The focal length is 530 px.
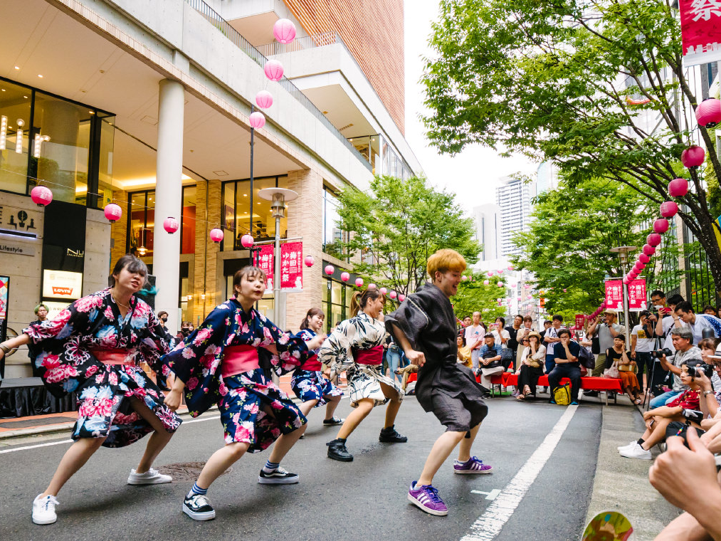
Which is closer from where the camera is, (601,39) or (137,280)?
(137,280)

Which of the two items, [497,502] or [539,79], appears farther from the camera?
[539,79]

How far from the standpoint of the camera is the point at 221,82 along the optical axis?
16.9m

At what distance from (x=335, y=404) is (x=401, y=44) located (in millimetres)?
43074

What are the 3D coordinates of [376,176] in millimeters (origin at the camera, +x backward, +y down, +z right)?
(-24672, -4414, 733)

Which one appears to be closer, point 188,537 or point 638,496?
point 188,537

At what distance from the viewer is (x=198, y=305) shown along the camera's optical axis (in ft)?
79.3

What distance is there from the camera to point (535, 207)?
75.7ft

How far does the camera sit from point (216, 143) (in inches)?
786

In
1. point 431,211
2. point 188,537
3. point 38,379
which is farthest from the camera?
point 431,211

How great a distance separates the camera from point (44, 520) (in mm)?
3194

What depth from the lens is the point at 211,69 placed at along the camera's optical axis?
646 inches

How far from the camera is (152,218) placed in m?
24.9

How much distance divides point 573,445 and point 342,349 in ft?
9.22

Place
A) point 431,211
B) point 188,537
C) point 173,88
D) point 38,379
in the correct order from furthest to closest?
point 431,211, point 173,88, point 38,379, point 188,537

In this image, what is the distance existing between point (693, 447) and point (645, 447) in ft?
14.6

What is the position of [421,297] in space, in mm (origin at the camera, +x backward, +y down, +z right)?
(-3885, 197, 451)

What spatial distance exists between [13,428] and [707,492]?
813 centimetres

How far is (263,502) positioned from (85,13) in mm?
12544

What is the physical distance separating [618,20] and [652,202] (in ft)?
35.2

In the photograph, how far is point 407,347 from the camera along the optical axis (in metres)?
3.73

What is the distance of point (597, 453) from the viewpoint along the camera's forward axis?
5.45 m

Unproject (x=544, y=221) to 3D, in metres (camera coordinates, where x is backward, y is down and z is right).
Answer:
(-22.27, -2.06, 7.75)
